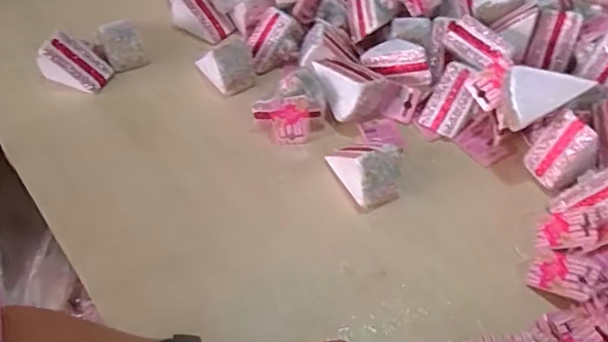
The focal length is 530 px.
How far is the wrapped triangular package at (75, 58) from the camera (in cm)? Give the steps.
Edges: (39, 48), (107, 82)
True size: about 10.4 cm
Apparent size = sqrt((107 - 39)^2 + (82 - 48)^2) = 76 px
Distance from the camera = focal length * true size / apparent size = 530 * 10.4 / 76 = 72.5 cm
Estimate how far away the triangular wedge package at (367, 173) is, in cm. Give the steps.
Edges: (324, 157), (401, 157)
True size: about 8.8 cm
Apparent size = 401 - 324 = 77 px
Distance from the camera = focal length * true size / apparent size = 530 * 8.8 / 77 = 60.6 cm
